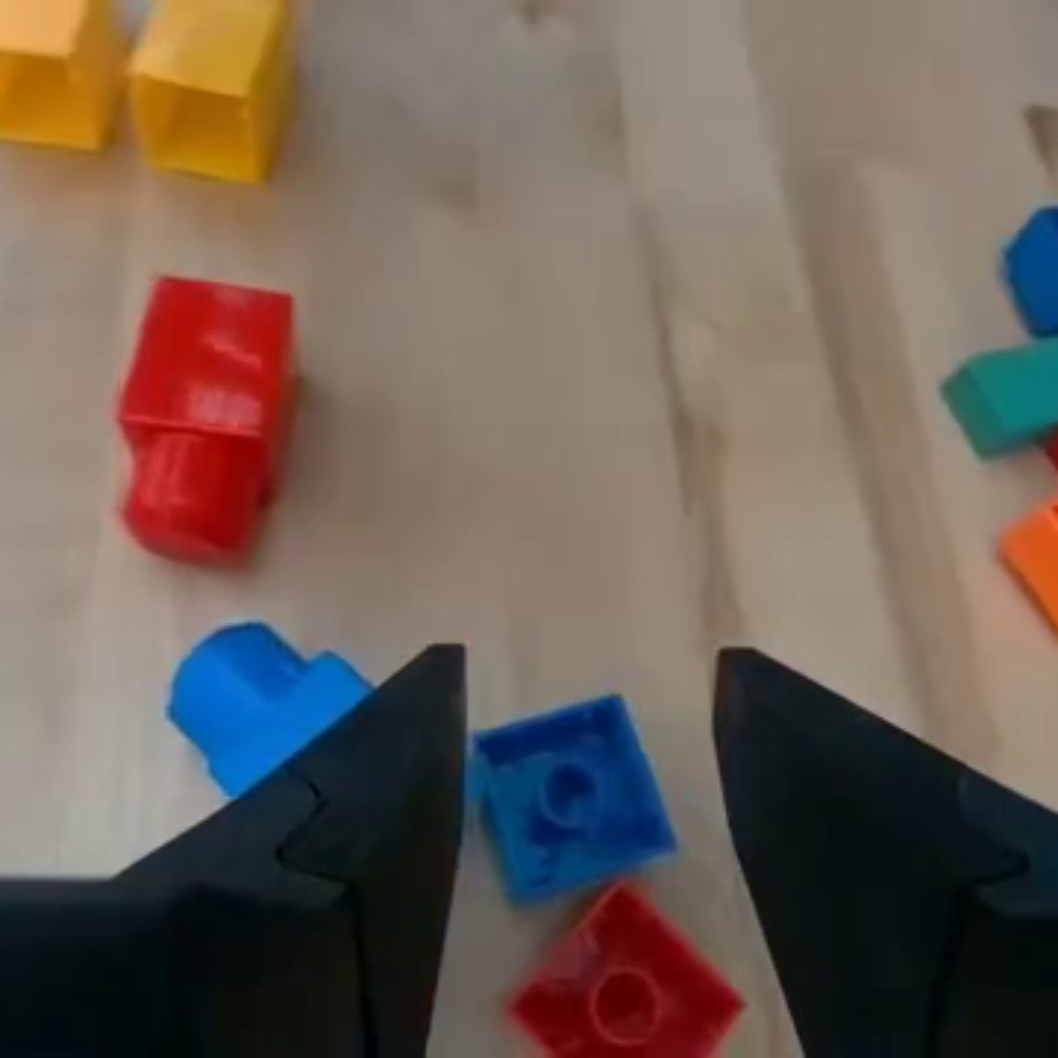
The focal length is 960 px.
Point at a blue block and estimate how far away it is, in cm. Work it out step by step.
Position in the image: (568, 794)
Edges: (540, 716), (596, 883)
Size in pixels = √((596 - 540)² + (883 - 716)²) = 176 px
Physical size ≈ 3.3 cm
Distance from the camera = focal length · physical size / size in pixels = 960 · 3.3 / 176 = 18.0 cm
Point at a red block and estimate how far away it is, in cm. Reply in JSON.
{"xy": [621, 985], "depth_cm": 17.3}
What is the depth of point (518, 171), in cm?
27.8
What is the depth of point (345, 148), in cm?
27.2
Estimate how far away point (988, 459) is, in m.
0.258
